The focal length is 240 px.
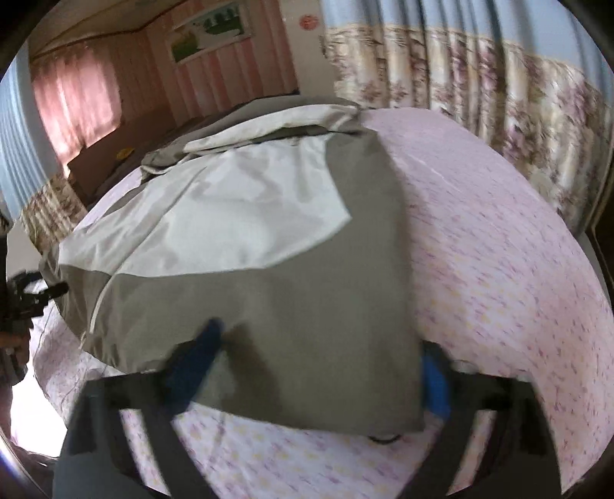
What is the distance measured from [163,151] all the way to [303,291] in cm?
50.3

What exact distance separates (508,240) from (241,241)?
0.730 feet

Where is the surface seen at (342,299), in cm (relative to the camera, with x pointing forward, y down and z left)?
(11.9, 2.4, -1.8)

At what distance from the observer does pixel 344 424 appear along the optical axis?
8.3cm

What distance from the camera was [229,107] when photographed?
288.5 centimetres

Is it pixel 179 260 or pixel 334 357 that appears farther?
pixel 179 260

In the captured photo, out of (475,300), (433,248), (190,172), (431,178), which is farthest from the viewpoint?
(190,172)

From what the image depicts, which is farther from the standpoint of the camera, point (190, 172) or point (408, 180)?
point (190, 172)

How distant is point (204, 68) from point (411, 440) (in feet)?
12.812

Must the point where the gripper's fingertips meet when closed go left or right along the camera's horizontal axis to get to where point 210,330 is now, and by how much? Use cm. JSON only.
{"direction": "left", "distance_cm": 5.0}

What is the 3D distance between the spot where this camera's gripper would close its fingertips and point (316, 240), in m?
0.055

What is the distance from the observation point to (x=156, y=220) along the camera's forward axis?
0.813 feet

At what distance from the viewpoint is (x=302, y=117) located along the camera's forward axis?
358 millimetres

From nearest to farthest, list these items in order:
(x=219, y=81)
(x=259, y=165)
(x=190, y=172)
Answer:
(x=259, y=165) < (x=190, y=172) < (x=219, y=81)

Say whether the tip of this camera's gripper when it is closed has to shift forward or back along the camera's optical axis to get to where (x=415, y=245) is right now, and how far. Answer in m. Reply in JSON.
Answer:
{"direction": "forward", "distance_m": 0.035}

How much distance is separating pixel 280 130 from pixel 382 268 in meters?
0.352

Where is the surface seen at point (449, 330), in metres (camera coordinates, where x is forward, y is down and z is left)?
(0.113, 0.045, -0.082)

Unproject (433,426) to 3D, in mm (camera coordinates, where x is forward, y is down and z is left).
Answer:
(81, 86, -63)

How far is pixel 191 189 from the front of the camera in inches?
11.16

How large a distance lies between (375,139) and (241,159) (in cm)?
19.7

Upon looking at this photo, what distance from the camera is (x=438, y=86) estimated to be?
1.388ft

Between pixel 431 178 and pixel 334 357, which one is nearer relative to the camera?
pixel 334 357

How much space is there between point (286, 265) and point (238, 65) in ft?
11.645

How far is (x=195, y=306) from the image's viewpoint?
0.440 feet

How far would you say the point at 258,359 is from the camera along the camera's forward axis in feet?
0.355

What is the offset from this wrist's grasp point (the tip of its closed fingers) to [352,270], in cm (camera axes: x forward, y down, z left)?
(0.2, -2.7, -2.4)

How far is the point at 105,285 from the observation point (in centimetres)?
16.7
